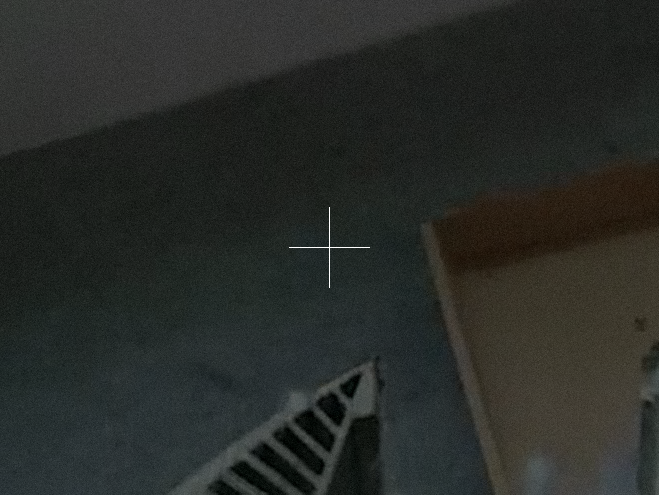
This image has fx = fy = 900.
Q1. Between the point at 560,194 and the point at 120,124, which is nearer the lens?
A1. the point at 560,194

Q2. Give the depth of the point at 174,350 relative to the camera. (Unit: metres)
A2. 0.452 metres

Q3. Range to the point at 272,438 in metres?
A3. 0.114 metres

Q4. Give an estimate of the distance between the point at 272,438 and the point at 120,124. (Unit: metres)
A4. 0.461 metres

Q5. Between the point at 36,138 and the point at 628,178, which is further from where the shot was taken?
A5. the point at 36,138

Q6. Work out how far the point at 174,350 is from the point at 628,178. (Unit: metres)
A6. 0.233 metres

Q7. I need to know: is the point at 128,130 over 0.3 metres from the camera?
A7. yep

